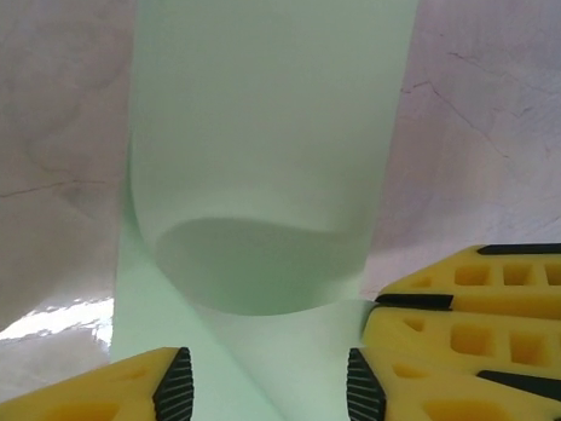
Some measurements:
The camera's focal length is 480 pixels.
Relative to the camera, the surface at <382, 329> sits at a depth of 13.1 cm.
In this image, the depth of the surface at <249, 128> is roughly 12.7 cm.
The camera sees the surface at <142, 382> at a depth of 7.4 cm.
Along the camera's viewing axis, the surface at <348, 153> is 15.8 cm out.
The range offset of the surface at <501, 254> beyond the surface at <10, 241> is 5.3 cm.
